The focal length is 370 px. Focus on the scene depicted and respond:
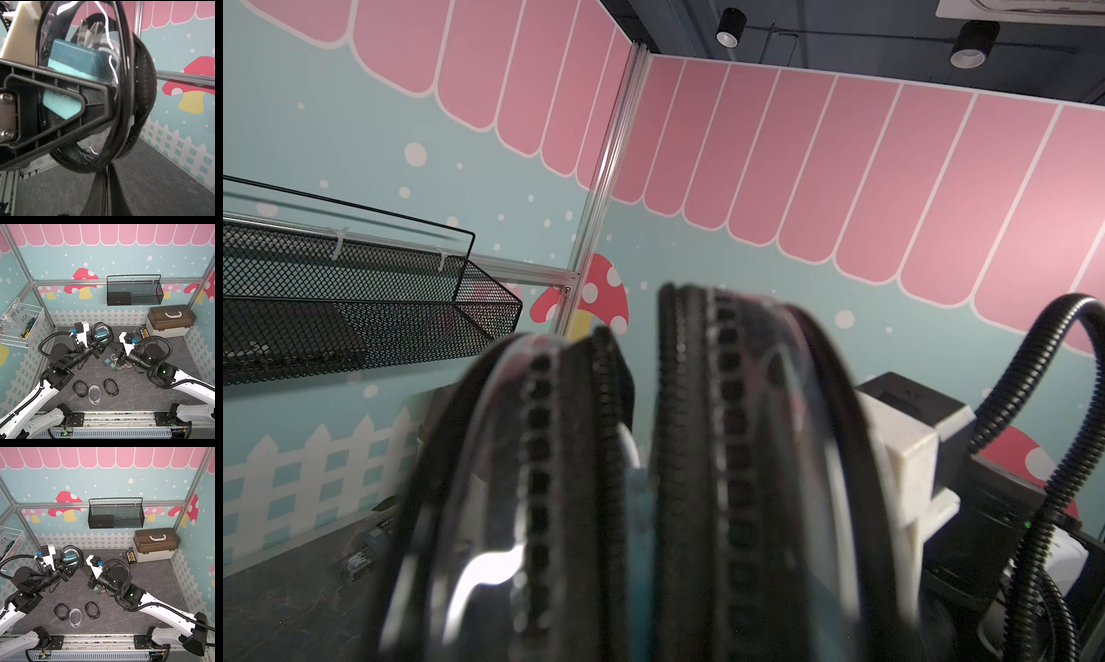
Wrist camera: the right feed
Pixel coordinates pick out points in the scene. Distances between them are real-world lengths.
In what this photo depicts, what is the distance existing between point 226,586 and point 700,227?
871 mm

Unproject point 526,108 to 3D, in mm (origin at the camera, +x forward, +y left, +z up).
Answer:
(646, 248, 376)

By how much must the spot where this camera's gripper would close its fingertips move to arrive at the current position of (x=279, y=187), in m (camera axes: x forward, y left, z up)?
(0.269, 0.401, 0.189)

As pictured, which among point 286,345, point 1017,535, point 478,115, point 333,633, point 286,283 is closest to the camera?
point 1017,535

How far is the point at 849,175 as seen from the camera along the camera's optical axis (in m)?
0.67

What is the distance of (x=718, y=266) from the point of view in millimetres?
770

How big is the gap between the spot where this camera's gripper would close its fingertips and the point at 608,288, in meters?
0.81

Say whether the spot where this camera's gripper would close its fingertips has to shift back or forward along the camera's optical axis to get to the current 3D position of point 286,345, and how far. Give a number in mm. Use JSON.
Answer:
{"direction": "forward", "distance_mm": 226}

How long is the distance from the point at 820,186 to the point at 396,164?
69.1cm

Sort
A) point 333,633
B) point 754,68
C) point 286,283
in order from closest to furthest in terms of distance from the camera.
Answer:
point 286,283 < point 333,633 < point 754,68

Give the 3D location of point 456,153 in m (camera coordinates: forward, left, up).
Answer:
(0.565, 0.332, 0.264)

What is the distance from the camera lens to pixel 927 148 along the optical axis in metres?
0.62

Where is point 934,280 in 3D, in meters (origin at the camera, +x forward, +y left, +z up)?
(0.627, -0.441, 0.078)

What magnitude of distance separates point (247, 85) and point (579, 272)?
0.59 metres

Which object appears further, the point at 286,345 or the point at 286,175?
the point at 286,175

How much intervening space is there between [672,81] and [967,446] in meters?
0.88

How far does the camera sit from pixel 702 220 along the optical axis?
78.0cm

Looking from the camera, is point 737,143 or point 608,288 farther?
point 608,288

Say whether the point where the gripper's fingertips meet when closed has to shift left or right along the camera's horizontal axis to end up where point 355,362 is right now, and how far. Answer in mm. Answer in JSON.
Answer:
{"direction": "left", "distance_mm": 325}

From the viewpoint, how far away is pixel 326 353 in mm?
351

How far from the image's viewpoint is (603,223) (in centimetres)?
88.1

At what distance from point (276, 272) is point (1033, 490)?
2.183 feet

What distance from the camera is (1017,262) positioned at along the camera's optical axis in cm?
58.7

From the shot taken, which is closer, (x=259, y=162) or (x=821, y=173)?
(x=259, y=162)

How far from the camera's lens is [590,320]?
2.960 ft

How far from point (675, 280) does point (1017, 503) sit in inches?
26.65

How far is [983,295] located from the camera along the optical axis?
60.3 centimetres
